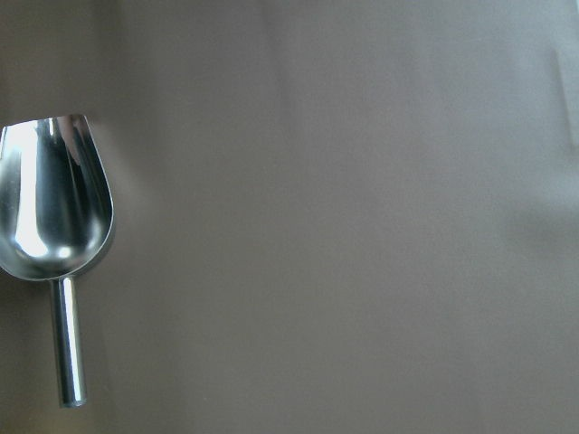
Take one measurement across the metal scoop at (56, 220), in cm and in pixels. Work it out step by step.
Real size ≈ 20.5 cm
Edge pixels: (56, 117), (56, 363)
Apparent size = 363 - 117 = 246 px
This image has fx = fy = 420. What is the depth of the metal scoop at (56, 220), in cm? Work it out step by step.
Distance = focal length · real size / apparent size = 420 · 20.5 / 246 = 35.0 cm
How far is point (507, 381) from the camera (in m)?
0.389
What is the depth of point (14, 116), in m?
0.372
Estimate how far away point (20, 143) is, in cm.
35.5
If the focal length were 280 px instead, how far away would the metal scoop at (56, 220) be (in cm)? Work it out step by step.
Distance = focal length · real size / apparent size = 280 · 20.5 / 246 = 23.3 cm
